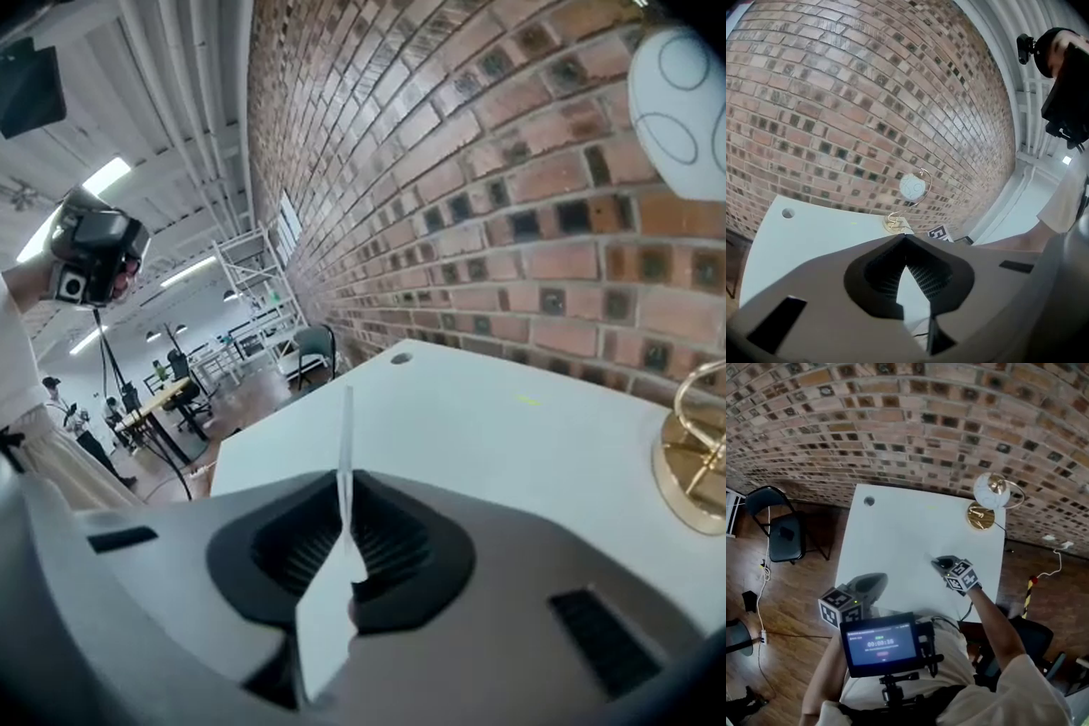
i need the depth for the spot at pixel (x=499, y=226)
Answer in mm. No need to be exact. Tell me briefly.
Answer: Close to 293 mm.
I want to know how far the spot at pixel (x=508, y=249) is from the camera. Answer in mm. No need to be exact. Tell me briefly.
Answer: Close to 303 mm.
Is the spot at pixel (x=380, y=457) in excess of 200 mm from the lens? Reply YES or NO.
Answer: YES.
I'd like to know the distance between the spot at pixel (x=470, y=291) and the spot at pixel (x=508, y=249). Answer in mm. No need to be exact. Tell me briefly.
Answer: Close to 130 mm.
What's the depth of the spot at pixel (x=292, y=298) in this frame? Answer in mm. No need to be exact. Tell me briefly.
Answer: Roughly 2450 mm.
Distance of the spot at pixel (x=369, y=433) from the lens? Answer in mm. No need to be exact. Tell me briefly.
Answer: Roughly 349 mm.
